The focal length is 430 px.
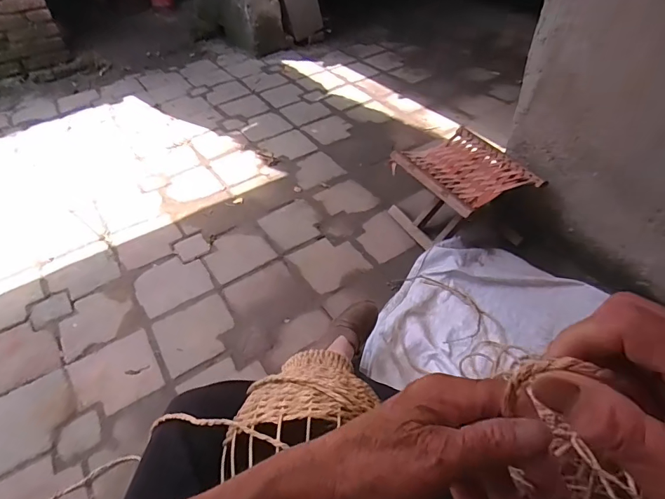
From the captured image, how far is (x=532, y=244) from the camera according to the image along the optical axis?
1.228 m

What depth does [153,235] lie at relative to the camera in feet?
4.540

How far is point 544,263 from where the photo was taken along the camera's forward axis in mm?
1226

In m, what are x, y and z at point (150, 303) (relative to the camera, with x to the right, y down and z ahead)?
(-0.504, 0.148, 1.177)

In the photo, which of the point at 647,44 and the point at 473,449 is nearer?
the point at 473,449

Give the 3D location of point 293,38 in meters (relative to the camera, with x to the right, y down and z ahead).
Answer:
(-0.234, -1.269, 2.554)

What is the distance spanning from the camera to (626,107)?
876 mm

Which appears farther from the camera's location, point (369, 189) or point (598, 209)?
point (369, 189)

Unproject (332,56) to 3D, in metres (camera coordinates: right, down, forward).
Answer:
(-0.002, -1.106, 2.435)

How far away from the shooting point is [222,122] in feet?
6.197

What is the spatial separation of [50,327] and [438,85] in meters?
1.942

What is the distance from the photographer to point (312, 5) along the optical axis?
249.2 centimetres

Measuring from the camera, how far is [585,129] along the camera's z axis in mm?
974

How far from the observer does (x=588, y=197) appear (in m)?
1.064

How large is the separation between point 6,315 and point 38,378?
0.853 feet

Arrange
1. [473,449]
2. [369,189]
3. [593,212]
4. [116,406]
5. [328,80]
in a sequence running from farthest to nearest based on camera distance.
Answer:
1. [328,80]
2. [369,189]
3. [593,212]
4. [116,406]
5. [473,449]

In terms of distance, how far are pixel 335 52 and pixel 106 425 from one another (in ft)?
7.281

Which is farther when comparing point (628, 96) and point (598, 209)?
point (598, 209)

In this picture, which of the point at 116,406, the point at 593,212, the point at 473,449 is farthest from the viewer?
the point at 593,212

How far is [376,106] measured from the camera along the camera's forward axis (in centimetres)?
196.1

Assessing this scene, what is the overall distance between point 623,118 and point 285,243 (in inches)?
35.64

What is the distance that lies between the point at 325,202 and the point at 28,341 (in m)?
0.933

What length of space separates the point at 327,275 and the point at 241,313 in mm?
257
